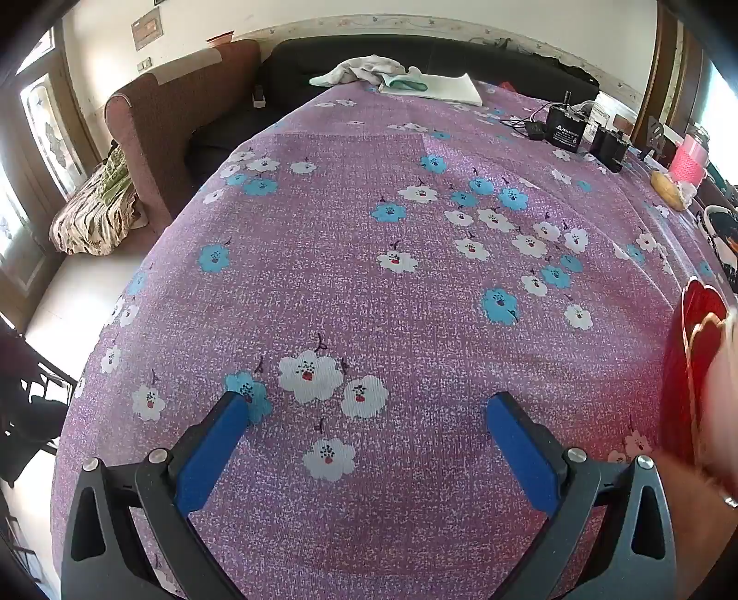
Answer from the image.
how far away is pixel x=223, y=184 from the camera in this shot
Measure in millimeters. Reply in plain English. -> Maybe 192 millimetres.
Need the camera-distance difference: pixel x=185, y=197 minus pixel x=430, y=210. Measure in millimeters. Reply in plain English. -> Roughly 842 millimetres.
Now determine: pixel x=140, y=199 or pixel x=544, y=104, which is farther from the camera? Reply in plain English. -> Pixel x=140, y=199, it's more distant.
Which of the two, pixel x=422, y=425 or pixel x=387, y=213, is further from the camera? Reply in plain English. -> Pixel x=387, y=213 lies farther out.
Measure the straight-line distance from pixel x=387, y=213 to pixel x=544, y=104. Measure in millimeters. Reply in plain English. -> About 553 millimetres, straight-line.
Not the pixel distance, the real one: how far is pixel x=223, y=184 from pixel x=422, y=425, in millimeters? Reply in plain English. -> Close to 220 millimetres.
